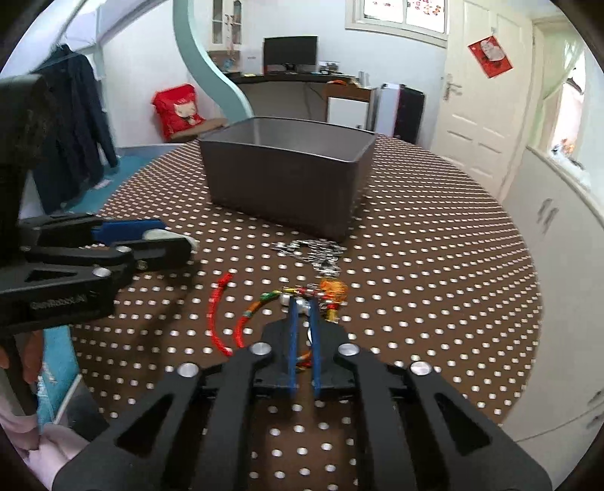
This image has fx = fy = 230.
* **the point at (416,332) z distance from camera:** 5.0 inches
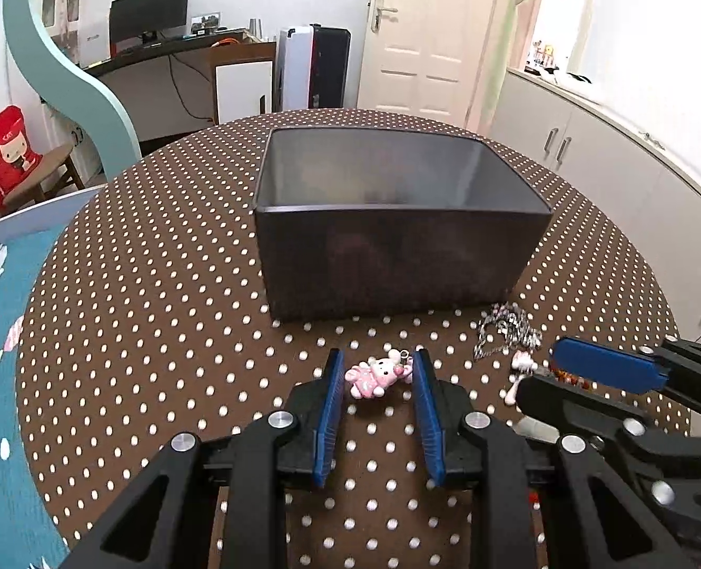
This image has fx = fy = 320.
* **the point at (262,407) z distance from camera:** 5.2 inches
